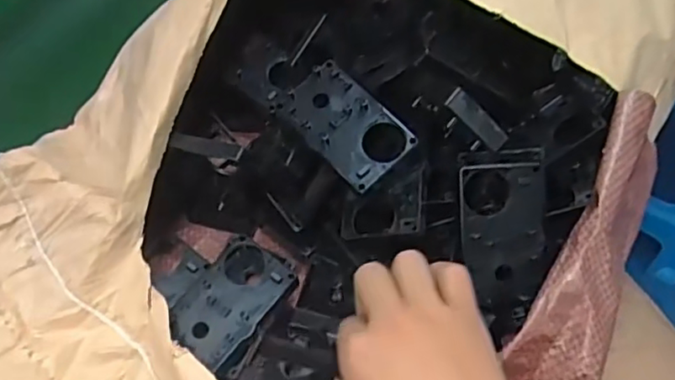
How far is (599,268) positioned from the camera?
15.70 inches

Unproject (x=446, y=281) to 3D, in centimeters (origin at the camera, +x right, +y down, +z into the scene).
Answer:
(6.6, 5.5, 36.7)

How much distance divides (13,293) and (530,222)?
370 millimetres

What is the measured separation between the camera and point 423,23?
47.5cm

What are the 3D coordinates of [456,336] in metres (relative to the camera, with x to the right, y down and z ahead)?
(0.066, 0.082, 0.340)

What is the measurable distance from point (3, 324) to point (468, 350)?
1.018 feet

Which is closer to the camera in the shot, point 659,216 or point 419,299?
point 419,299

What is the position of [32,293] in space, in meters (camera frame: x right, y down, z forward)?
(-0.218, 0.074, 0.434)

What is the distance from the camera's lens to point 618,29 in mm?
481

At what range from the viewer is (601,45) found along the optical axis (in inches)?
18.49

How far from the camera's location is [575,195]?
0.47 m

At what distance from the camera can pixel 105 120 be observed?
0.53 m

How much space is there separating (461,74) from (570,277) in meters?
0.17

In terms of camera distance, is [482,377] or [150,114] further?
[150,114]

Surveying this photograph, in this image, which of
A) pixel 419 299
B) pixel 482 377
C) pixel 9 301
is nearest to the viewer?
pixel 482 377

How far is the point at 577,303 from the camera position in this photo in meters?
0.39

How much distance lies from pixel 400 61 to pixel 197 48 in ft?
0.52

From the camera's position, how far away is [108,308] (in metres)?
0.44

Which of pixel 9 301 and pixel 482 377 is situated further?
pixel 9 301

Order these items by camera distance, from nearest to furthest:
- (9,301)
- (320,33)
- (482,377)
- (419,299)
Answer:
(482,377) → (419,299) → (9,301) → (320,33)

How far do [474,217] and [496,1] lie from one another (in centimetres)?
16.4

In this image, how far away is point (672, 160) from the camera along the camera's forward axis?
1.12 meters

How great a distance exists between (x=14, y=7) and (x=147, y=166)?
1.297 ft
